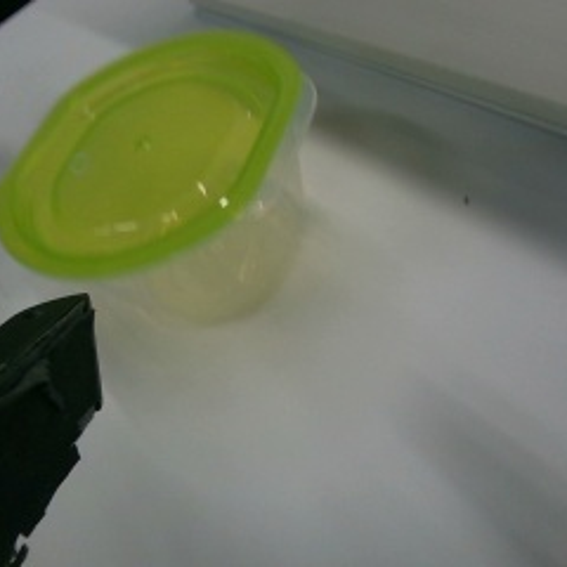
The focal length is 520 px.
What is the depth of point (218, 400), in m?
0.18
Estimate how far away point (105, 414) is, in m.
0.19
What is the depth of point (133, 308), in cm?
21.1
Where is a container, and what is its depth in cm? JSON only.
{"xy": [157, 166], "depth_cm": 16.0}
